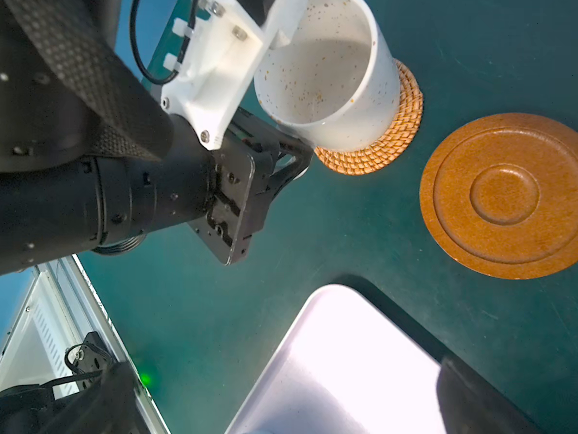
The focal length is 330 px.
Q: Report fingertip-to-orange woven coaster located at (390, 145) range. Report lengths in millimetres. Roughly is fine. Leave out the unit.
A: 230
